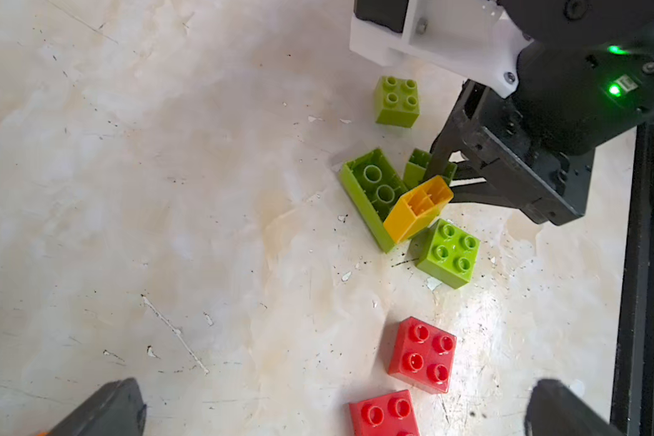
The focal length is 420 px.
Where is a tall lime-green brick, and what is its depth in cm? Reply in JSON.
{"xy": [395, 97], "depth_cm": 33.1}
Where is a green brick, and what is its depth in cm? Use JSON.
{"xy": [449, 255], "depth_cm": 27.8}
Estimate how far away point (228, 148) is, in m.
0.31
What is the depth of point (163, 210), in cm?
27.5
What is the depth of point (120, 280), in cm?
25.1
